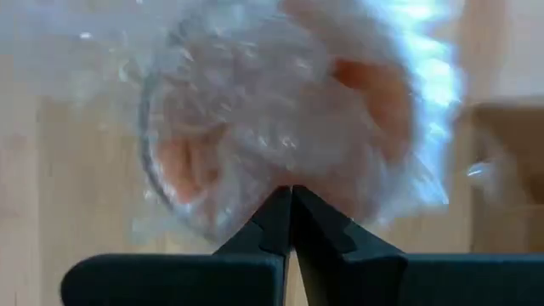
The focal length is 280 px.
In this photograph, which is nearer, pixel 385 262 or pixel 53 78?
pixel 385 262

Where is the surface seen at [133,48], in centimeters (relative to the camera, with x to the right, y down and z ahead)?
(-7.6, -5.8, 15.0)

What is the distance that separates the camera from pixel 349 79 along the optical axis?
0.12 meters

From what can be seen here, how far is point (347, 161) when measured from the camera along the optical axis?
12.5 centimetres

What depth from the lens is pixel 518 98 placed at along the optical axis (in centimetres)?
15.8

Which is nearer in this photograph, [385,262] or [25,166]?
[385,262]

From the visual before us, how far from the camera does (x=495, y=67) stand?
15.4 centimetres

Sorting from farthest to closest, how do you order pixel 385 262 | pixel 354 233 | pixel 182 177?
pixel 182 177, pixel 354 233, pixel 385 262

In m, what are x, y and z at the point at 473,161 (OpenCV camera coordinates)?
(0.121, 0.004, 0.164)

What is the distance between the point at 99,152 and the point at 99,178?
16 millimetres

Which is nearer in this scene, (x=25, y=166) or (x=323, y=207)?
(x=323, y=207)

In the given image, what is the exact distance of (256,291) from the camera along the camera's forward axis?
0.03m

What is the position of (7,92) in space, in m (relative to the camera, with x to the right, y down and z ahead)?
(-0.150, -0.035, 0.155)

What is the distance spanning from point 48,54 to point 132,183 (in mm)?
84

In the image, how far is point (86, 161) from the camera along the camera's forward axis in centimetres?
16.5

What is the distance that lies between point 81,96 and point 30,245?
107mm

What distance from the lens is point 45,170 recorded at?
0.545 ft

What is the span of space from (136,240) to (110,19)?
0.431 feet

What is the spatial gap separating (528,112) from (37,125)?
0.29 metres

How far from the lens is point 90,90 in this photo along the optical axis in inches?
6.09

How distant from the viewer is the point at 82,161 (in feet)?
0.54

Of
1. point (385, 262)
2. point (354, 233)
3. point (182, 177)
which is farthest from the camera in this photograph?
point (182, 177)

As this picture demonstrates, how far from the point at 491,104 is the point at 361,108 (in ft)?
0.31
